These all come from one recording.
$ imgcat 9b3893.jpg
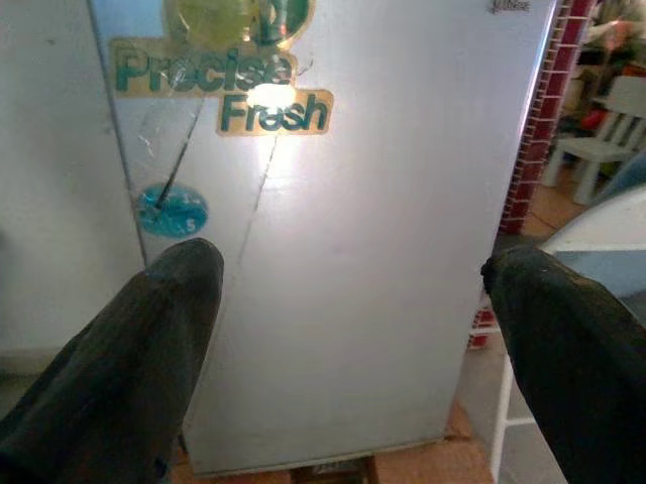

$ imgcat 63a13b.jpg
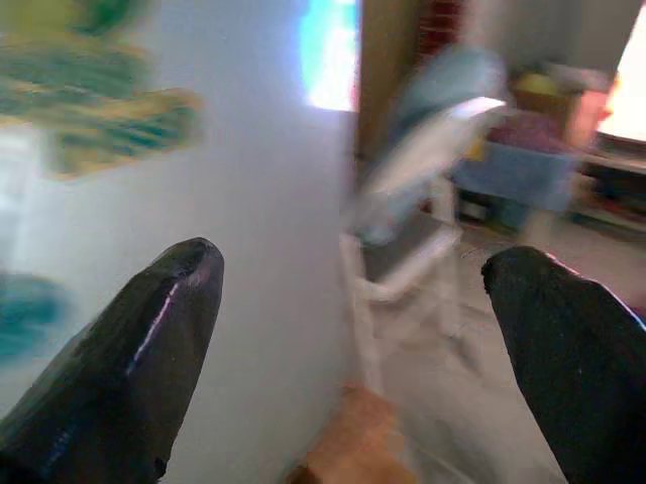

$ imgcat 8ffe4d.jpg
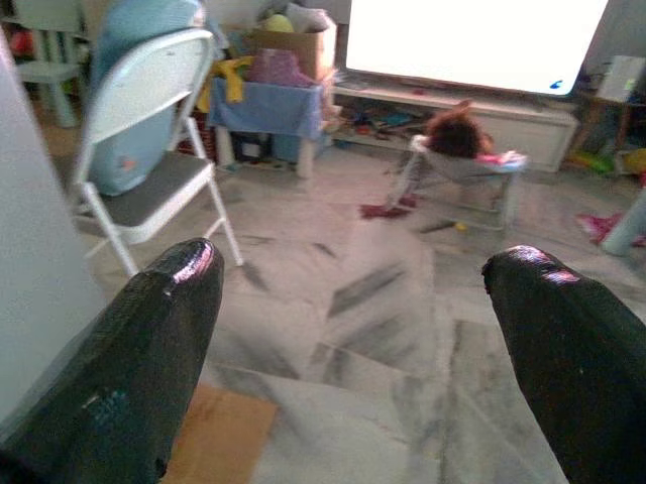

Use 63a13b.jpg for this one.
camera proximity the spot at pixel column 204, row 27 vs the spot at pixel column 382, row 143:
spot at pixel column 204, row 27
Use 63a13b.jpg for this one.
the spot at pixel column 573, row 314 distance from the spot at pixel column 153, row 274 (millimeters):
74
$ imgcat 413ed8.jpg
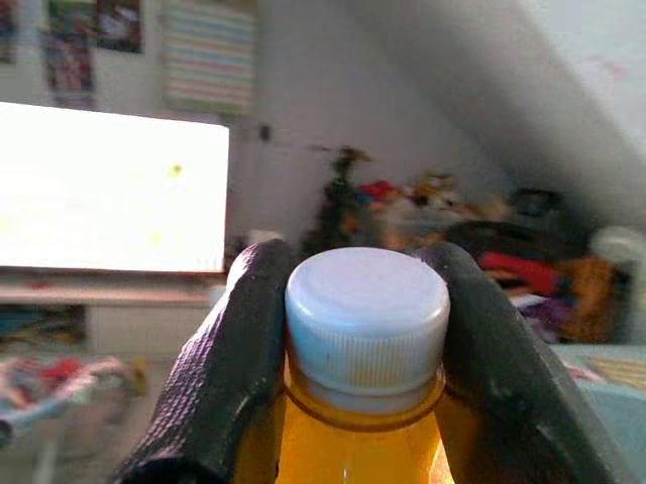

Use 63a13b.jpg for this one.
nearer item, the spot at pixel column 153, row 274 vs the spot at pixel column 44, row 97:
spot at pixel column 153, row 274
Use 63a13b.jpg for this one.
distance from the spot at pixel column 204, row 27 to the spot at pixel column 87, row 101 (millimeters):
110
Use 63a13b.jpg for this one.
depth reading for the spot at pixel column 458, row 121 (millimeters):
823
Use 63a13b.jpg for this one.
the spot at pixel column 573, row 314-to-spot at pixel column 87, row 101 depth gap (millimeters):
197
